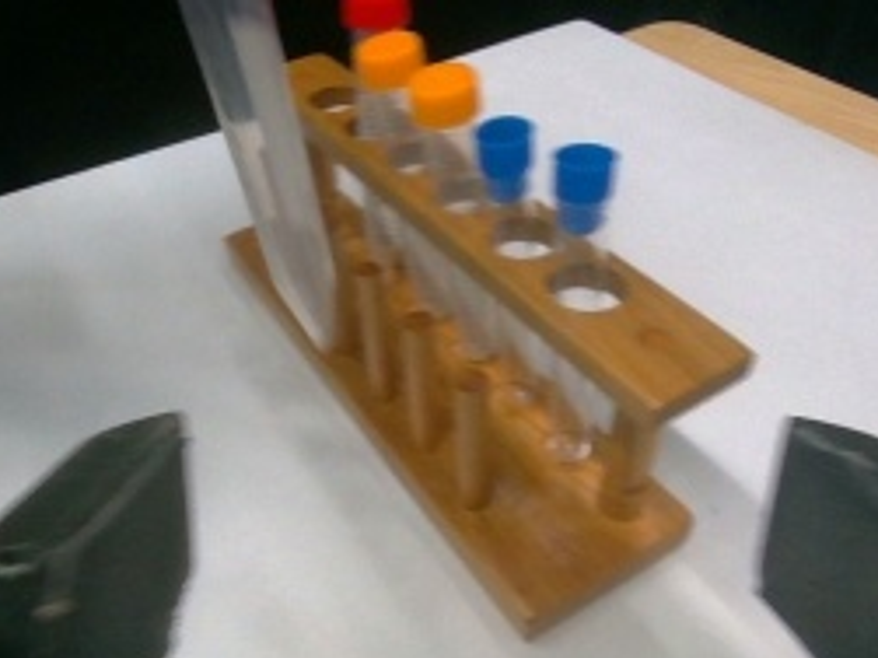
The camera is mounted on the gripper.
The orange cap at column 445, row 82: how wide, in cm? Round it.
Around 2 cm, I'd say.
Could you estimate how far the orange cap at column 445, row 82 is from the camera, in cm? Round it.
Roughly 22 cm.
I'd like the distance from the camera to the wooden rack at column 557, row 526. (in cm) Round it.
It's about 24 cm away.
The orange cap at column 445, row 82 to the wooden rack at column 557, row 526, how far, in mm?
I'd say 139 mm.
